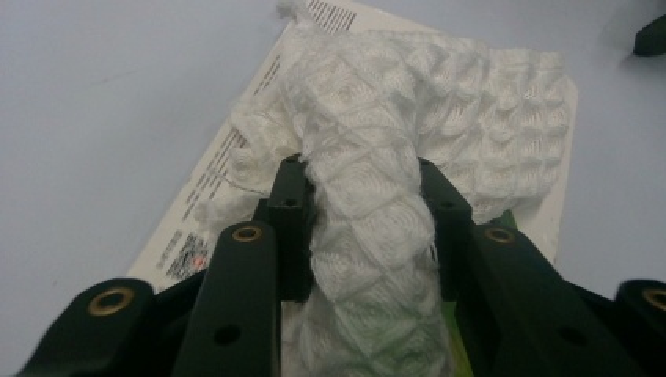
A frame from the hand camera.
Question: Estimate the real-world distance between the point at (25,41) and the point at (296,88).
[a] 70 millimeters
[b] 306 millimeters
[c] 146 millimeters
[d] 33 millimeters
Answer: c

Question: Depth estimate for the point at (464,95), please.
[a] 49 millimeters
[b] 483 millimeters
[c] 226 millimeters
[d] 106 millimeters
Answer: d

Question: What's the 3D distance the point at (314,316) to the point at (88,29)?
[a] 26 millimeters
[b] 171 millimeters
[c] 91 millimeters
[d] 48 millimeters
Answer: b

Question: What's the camera depth reading for the point at (296,88)?
[a] 95 millimeters
[b] 276 millimeters
[c] 162 millimeters
Answer: a

Question: What's the 3D distance the point at (18,193) to the point at (464,95)?
[a] 295 millimeters
[b] 164 millimeters
Answer: b

Question: Which has more distance from the camera: the point at (88,29) or the point at (291,99)?
[a] the point at (291,99)
[b] the point at (88,29)
Answer: b

